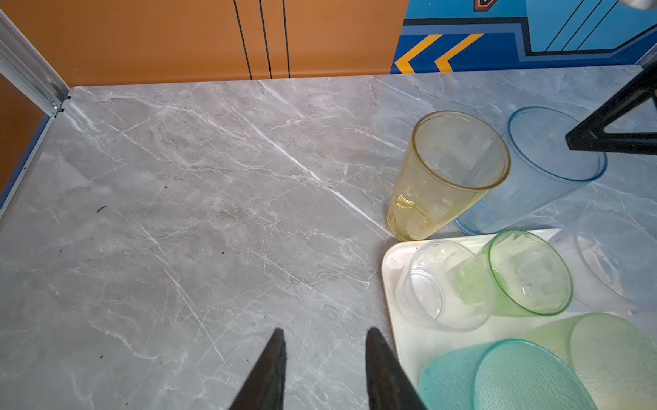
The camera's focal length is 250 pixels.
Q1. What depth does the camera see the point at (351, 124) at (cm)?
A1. 41.6

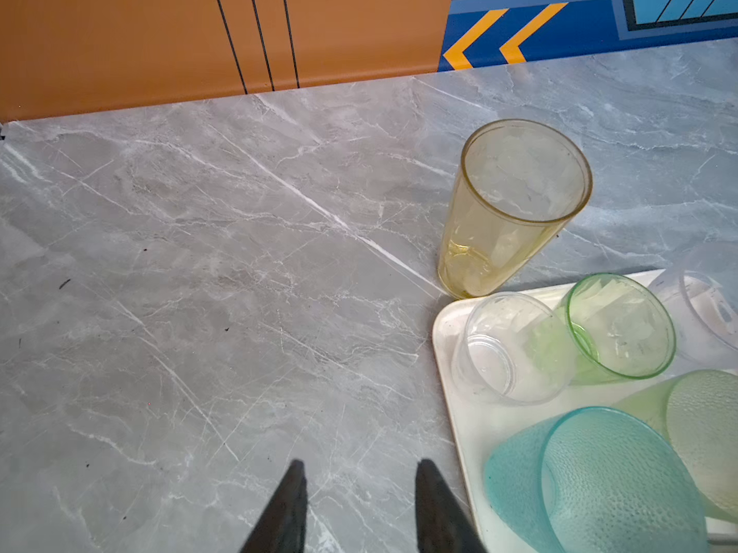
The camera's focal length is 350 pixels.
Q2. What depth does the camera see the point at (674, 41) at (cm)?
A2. 55.1

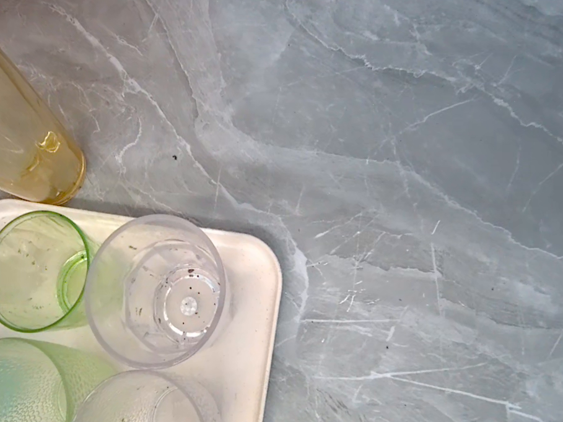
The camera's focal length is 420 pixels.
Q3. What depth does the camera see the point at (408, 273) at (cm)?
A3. 32.2

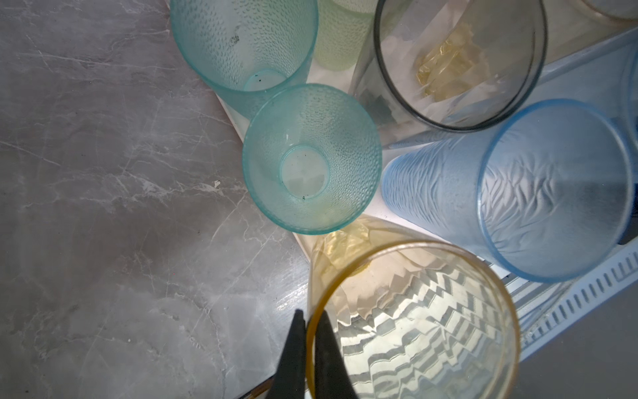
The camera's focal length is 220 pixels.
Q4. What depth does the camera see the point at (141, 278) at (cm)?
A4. 23.7

